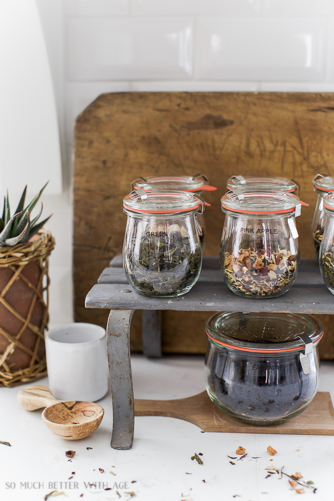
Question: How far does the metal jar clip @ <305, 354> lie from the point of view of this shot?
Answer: I'd estimate 24.6in.

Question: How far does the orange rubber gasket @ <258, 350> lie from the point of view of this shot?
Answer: I'd estimate 24.3in.

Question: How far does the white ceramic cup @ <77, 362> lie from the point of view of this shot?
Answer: I'd estimate 26.8in.

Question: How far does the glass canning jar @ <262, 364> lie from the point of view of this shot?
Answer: I'd estimate 24.5in.

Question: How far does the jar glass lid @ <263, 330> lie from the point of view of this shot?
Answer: I'd estimate 26.2in.

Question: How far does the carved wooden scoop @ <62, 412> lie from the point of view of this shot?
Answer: I'd estimate 25.4in.

